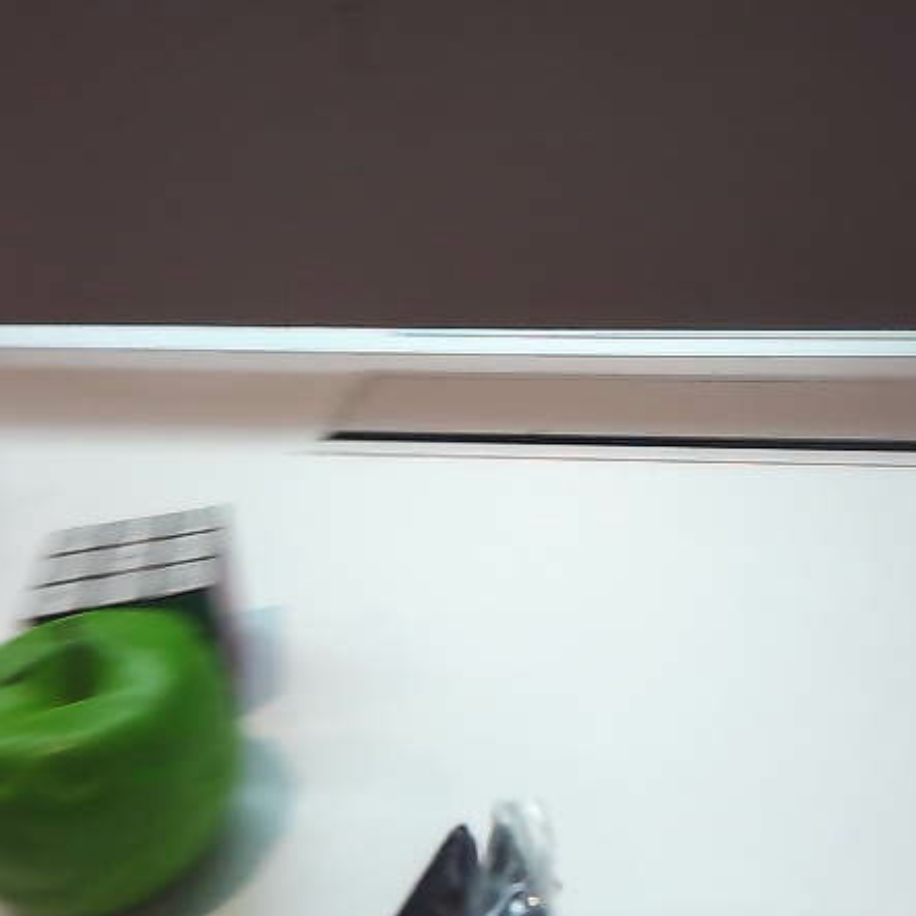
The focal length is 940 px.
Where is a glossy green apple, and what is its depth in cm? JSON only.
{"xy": [81, 768], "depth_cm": 23.2}
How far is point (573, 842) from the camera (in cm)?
28.2
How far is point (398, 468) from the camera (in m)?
0.50
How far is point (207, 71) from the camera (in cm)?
55.6
